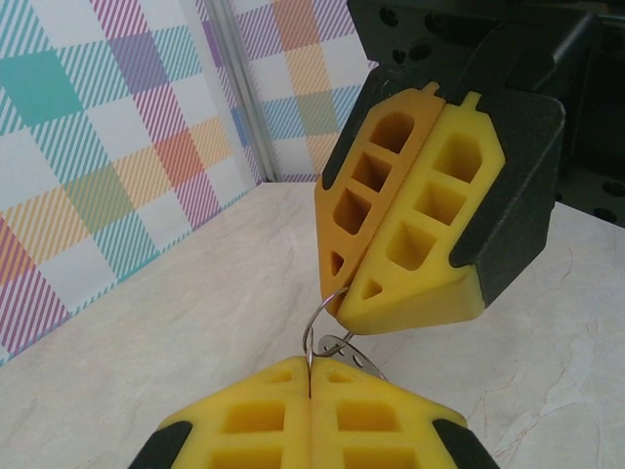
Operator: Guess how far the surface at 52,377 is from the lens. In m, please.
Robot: Around 0.440 m.
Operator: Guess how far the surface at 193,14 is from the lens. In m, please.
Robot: Around 0.752 m.
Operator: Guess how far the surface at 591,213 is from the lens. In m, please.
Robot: Around 0.121 m.
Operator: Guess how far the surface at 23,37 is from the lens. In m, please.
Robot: Around 0.526 m.
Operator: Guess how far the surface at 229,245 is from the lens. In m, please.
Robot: Around 0.630 m.
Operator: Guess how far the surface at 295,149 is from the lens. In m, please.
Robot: Around 0.881 m.
